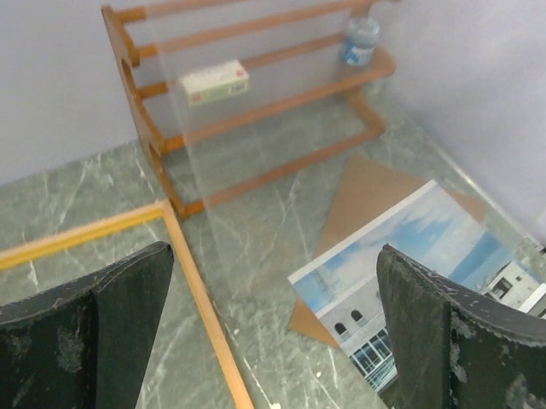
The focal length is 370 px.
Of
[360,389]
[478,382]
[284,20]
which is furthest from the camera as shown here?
[284,20]

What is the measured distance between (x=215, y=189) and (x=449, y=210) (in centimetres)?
48.0

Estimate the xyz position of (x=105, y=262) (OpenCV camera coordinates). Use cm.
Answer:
(-27.9, 9.8, 62.4)

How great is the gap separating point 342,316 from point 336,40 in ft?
1.742

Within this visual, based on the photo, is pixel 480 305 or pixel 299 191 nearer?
pixel 480 305

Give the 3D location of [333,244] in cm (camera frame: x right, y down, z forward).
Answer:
(11.2, 7.4, 68.1)

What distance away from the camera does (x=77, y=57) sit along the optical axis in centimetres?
60.0

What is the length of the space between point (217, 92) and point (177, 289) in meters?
0.335

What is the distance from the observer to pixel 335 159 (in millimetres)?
797

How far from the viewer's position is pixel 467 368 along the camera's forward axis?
0.073 m

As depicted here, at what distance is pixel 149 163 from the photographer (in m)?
0.733

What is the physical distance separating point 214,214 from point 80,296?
608 millimetres

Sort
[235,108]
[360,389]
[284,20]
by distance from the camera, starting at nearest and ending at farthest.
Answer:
[360,389] < [284,20] < [235,108]

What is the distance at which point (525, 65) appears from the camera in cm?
65.8

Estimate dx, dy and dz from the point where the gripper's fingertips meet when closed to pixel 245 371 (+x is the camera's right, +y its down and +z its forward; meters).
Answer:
(-0.041, 0.231, 0.400)

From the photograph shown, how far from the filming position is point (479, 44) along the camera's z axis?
0.714 metres

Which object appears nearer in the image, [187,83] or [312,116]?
[187,83]

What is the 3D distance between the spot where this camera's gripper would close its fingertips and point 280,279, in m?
0.498

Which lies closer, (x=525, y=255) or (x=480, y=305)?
(x=480, y=305)

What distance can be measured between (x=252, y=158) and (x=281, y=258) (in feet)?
0.765

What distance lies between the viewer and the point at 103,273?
0.353ft

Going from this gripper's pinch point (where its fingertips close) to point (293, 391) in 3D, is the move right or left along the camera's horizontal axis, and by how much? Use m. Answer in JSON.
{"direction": "right", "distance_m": 0.031}

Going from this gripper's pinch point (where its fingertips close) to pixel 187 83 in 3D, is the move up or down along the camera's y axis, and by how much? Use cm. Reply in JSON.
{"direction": "up", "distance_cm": 21.8}

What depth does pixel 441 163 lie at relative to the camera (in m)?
0.823

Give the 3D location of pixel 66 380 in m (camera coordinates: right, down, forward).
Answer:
(-0.045, 0.038, 0.081)

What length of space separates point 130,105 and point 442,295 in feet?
2.135

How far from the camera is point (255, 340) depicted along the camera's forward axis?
22.65 inches
